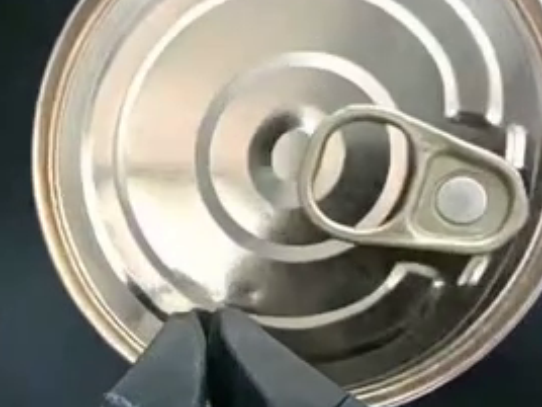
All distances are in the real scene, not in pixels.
<question>How distant is point (98, 389) from point (520, 337)?</question>
<answer>distance from point (520, 337) to point (98, 389) is roughly 3.8 inches</answer>
<question>How far does the camera sit from point (19, 86)?</question>
<answer>From where the picture was taken, point (19, 86) is about 6.5 inches away.</answer>
<question>How far into the scene is point (98, 389), counting from the camera?</question>
<answer>The distance between the lens and point (98, 389) is 6.3 inches.</answer>
<question>In terms of distance to the camera, which is greater: point (23, 84) or point (253, 391)?</question>
<answer>Between point (23, 84) and point (253, 391), the greater distance from the camera belongs to point (23, 84).</answer>
<question>Compute the depth of point (520, 337) in camera coordinates.</question>
<answer>Relative to the camera, point (520, 337) sits at a depth of 5.7 inches.</answer>
